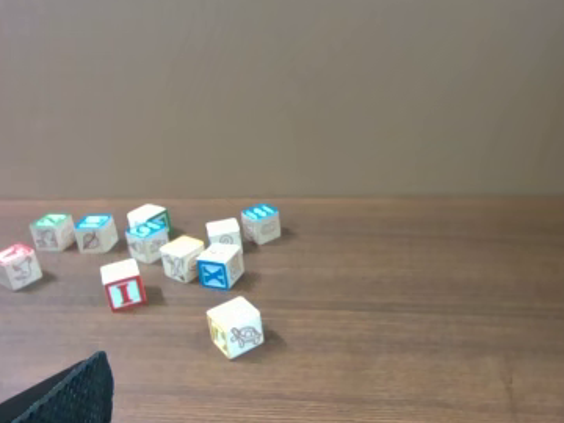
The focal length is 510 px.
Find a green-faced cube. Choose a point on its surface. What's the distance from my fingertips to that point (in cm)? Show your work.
Where the fingertips would meet: pixel (355, 385), depth ≈ 9.5 cm
Green-faced cube: pixel (54, 237), depth ≈ 53.3 cm
Ahead = object depth − fingertip depth = 53.3 − 9.5 = 43.8 cm
Right of the fingertips ≈ -32.0 cm
Down from the fingertips ≈ 0.5 cm
Straight-line distance = √(ahead² + right² + down²) = √(43.8² + (-32.0)² + 0.5²) = 54.2 cm
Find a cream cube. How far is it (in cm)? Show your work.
Position in the image: (182, 249)
Edges: (174, 278), (185, 235)
Apparent size = √((185 − 174)² + (278 − 235)²) = 44 px
True size ≈ 4.1 cm
Distance = focal length × true size ÷ apparent size = 510 × 4.1 ÷ 44 = 47.5 cm
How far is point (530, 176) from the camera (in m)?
0.626
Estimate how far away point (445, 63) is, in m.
0.575
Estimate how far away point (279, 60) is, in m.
0.584
